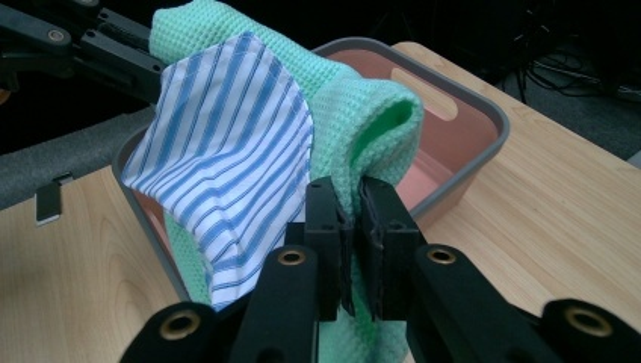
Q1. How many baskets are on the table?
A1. There is one basket on the table.

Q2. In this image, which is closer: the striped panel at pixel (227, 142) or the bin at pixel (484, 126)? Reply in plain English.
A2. Of the bin at pixel (484, 126) and the striped panel at pixel (227, 142), the one nearer the lens is the striped panel.

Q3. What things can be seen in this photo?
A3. There is a green textured cloth with a blue and white striped part, a pink and grey basket, a wooden table, black robot grippers, a small dark object on the table and some cables in the background.

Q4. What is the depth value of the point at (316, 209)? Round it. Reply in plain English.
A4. The camera sees the point at (316, 209) at a depth of 9 cm.

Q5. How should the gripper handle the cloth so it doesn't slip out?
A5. Pinch a thick fold of the fabric firmly between the jaws and lift it slowly.

